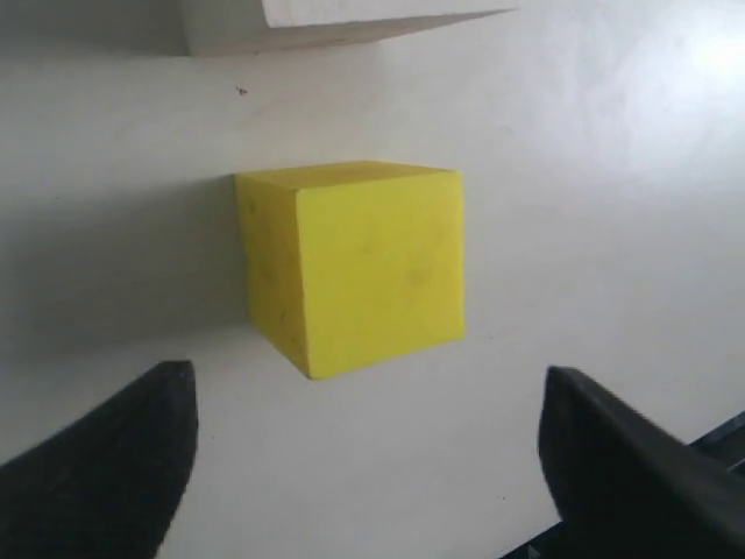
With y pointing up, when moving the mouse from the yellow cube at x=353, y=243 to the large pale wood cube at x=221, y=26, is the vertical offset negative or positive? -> positive
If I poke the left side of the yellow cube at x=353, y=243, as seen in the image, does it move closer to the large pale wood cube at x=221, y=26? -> no
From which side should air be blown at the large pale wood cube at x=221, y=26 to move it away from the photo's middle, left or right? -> right
